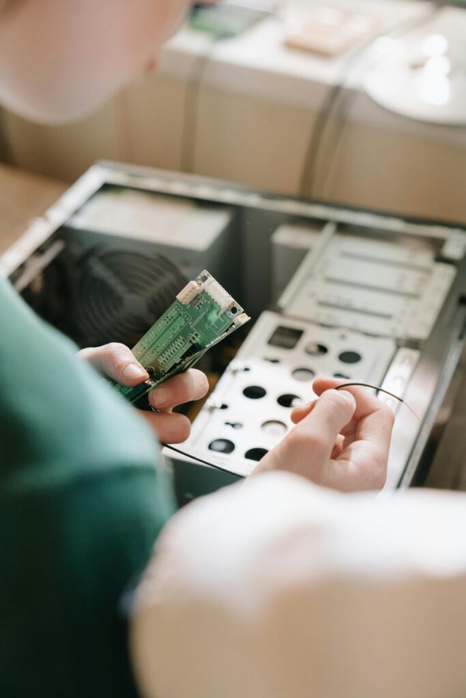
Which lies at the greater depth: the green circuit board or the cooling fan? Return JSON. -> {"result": "cooling fan"}
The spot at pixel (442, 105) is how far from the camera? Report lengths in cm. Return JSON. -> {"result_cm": 113.6}
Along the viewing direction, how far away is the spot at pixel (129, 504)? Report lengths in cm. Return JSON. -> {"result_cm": 51.6}
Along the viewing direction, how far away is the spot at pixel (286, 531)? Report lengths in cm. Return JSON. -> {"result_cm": 51.3}
